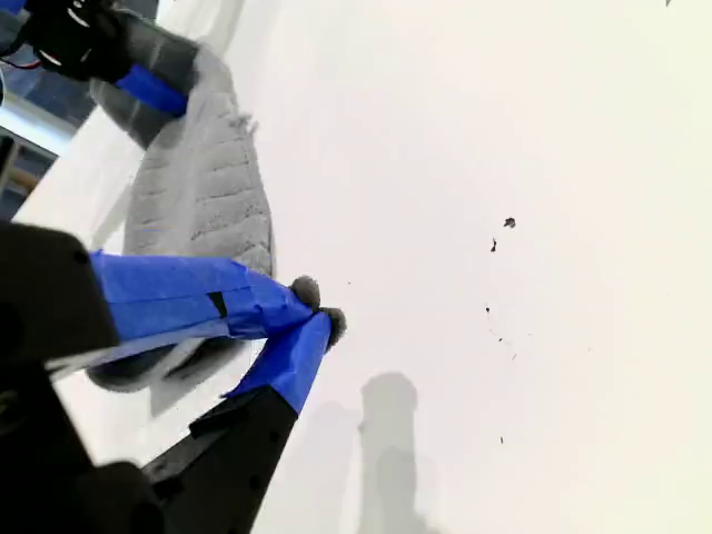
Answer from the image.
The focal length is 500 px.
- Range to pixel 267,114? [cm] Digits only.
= 28.6
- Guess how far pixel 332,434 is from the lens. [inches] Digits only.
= 6.7
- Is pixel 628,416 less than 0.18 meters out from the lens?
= yep
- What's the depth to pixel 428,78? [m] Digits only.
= 0.204
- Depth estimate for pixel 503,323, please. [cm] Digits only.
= 14.3
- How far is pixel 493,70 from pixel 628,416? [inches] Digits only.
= 4.9
